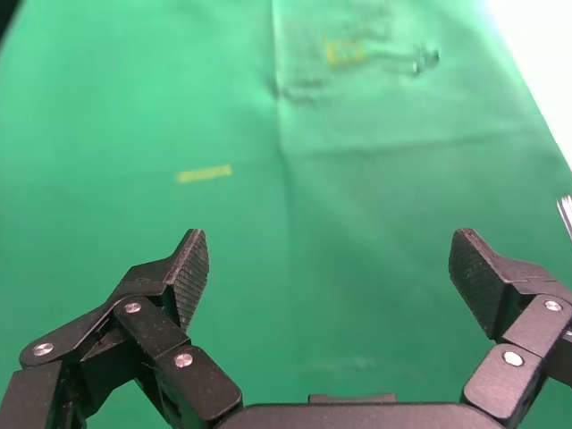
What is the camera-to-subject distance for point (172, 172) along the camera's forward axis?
34.2 centimetres

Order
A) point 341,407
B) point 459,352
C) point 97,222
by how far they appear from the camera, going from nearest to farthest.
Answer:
point 341,407, point 459,352, point 97,222

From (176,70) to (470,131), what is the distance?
29.5cm

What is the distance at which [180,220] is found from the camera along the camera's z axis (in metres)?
0.317

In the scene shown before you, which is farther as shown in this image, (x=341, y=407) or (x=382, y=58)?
(x=382, y=58)

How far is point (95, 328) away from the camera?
9.7cm

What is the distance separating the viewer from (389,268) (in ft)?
0.904

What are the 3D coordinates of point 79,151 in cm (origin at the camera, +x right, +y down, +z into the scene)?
(-18.8, -5.8, 36.7)

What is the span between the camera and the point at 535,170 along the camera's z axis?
0.302 m

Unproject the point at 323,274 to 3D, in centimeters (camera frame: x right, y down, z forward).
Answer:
(2.8, 4.3, 27.9)

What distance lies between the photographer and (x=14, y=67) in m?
0.437

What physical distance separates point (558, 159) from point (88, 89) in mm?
444

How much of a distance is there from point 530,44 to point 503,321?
1.238 feet

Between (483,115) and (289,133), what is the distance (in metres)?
0.174

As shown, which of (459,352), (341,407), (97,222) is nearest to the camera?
(341,407)

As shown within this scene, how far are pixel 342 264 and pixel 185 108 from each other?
0.219 m

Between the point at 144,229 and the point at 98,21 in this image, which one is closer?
the point at 144,229

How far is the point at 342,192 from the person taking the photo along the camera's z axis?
1.026 feet

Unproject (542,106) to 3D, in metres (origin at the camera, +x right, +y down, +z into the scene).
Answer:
(0.229, -0.096, 0.333)

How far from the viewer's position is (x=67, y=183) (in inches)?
13.73

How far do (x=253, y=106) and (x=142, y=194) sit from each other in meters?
0.129

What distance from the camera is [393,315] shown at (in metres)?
0.259

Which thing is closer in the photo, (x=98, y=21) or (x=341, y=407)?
(x=341, y=407)
